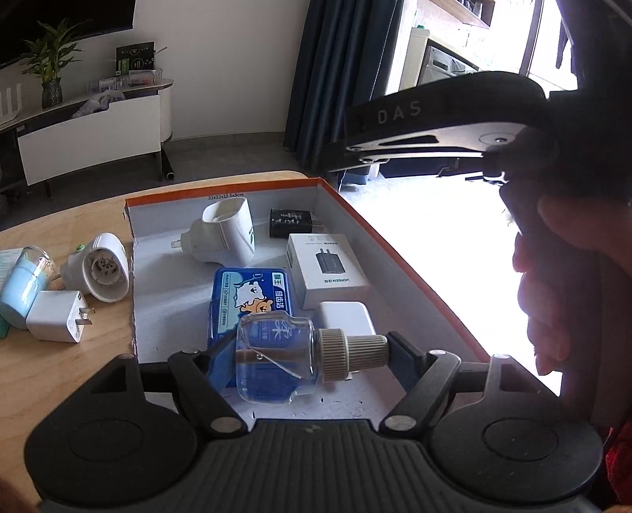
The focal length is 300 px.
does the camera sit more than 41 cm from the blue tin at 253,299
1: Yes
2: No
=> 2: No
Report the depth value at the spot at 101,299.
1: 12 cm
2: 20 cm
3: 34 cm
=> 2: 20 cm
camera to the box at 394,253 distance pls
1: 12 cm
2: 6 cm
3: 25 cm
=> 3: 25 cm
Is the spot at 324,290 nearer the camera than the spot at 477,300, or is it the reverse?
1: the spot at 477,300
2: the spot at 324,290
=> 2: the spot at 324,290
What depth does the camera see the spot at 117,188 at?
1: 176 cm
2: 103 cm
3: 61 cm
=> 2: 103 cm
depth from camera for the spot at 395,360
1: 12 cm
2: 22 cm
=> 1: 12 cm
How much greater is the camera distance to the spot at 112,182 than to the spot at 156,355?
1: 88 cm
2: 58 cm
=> 1: 88 cm
